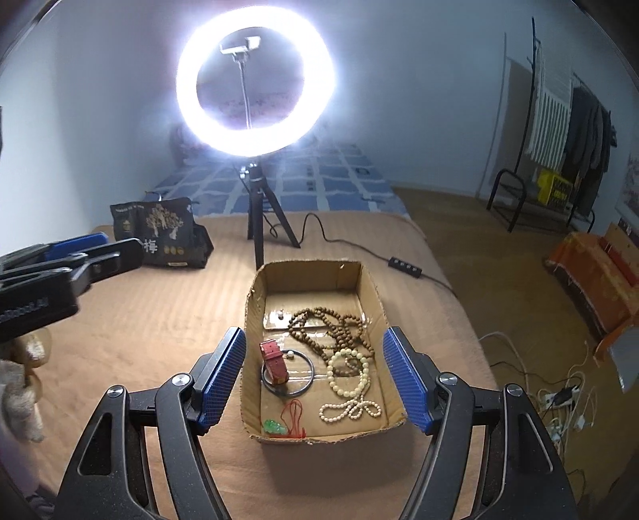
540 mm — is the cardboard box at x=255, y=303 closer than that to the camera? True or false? true
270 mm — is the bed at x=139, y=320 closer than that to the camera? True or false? false
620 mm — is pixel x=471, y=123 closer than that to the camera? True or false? false
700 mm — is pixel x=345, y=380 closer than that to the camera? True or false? true
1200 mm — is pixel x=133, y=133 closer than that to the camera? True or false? true
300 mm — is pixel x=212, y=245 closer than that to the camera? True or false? false
